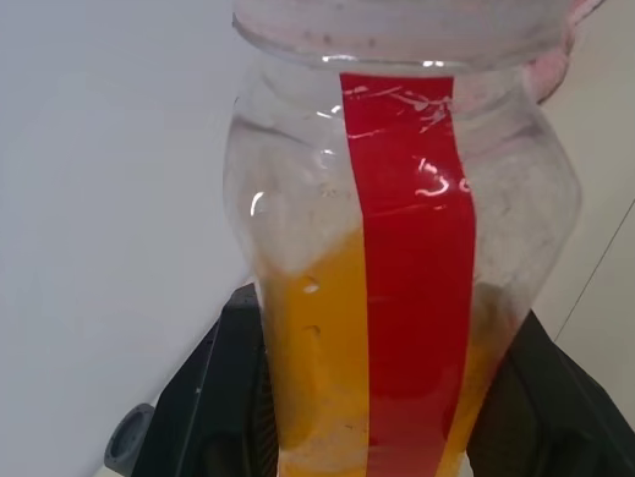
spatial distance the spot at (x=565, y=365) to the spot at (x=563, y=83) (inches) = 15.8
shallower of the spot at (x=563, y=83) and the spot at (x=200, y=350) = spot at (x=200, y=350)
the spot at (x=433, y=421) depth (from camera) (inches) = 2.6
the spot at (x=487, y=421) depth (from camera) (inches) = 2.7
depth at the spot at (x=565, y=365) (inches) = 2.5
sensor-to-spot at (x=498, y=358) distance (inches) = 2.6
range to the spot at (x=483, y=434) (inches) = 2.7
